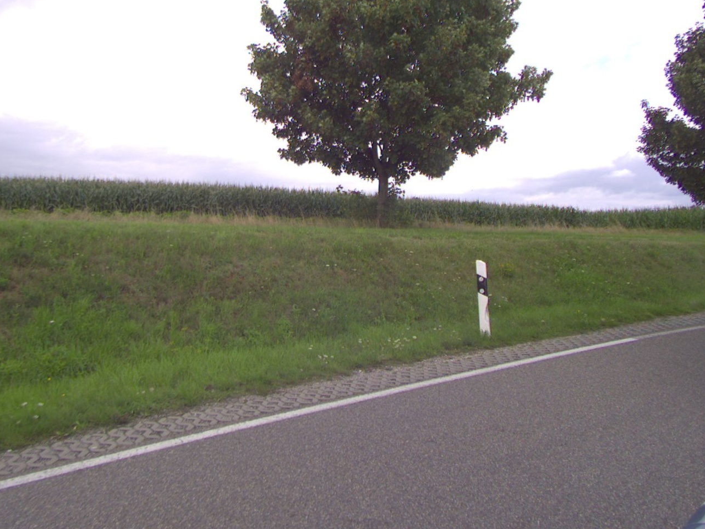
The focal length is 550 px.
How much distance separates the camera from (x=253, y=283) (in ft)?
27.6

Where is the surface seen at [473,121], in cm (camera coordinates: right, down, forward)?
(406, -468, 1907)

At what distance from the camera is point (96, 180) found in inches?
1009

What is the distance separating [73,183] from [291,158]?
1199cm

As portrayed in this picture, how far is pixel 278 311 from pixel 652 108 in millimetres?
27845

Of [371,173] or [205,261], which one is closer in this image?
[205,261]

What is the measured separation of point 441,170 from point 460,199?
1260cm

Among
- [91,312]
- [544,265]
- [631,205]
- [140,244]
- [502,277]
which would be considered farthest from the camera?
[631,205]

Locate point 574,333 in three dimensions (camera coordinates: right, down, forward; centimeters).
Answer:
(310, 92, 828)

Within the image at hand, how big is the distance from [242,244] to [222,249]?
449mm

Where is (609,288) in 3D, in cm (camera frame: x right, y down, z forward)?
(532, 45, 1228)

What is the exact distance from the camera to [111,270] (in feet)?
23.9

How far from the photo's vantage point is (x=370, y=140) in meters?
18.5

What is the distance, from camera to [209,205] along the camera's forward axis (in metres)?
26.7

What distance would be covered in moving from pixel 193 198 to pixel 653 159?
22.7 meters

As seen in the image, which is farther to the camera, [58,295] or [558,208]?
[558,208]

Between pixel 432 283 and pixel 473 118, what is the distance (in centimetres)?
996

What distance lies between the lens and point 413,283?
33.4ft

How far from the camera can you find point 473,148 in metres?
18.9

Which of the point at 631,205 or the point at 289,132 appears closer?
the point at 289,132

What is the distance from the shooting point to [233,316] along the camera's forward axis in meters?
7.52

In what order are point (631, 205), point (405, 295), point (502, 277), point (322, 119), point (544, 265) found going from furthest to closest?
point (631, 205) → point (322, 119) → point (544, 265) → point (502, 277) → point (405, 295)

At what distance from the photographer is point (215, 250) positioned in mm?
8626
